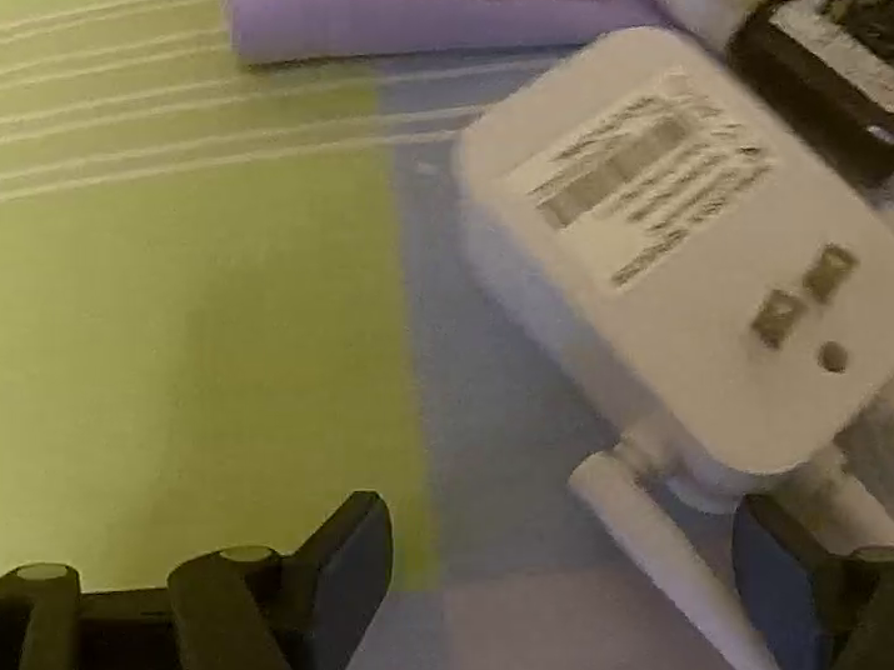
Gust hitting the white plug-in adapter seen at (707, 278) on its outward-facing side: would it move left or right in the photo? Left.
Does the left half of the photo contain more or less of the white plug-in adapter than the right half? Less.
